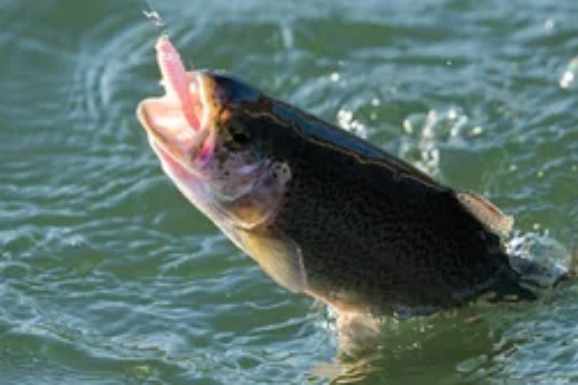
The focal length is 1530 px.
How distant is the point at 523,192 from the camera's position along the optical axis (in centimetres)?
631

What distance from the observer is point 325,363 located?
5.48 meters

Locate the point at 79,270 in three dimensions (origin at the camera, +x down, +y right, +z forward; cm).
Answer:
(30, -81, 595)

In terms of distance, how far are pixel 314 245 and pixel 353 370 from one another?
69cm

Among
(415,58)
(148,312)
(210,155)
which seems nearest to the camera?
(210,155)

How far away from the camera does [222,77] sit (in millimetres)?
4762

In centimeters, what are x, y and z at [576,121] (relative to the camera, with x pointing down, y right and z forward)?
(-32, 127, 674)

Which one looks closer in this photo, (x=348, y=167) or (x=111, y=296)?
(x=348, y=167)

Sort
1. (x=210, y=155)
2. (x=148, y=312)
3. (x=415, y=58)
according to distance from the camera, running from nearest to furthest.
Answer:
(x=210, y=155), (x=148, y=312), (x=415, y=58)

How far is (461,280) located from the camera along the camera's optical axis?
5228 mm

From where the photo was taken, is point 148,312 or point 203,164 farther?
point 148,312

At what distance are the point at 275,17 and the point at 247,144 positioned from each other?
9.46 ft

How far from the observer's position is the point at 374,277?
16.7 ft

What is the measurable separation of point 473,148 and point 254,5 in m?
1.62

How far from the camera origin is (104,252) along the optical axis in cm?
606

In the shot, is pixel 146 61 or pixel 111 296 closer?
pixel 111 296

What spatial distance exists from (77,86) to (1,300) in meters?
1.67

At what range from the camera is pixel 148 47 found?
24.5 ft

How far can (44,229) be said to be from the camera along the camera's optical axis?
20.2ft

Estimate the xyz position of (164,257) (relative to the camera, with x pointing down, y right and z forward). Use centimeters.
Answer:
(26, -49, 605)

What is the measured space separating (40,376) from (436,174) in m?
1.97

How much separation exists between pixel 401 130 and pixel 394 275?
1.74 m

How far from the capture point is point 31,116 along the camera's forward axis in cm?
694
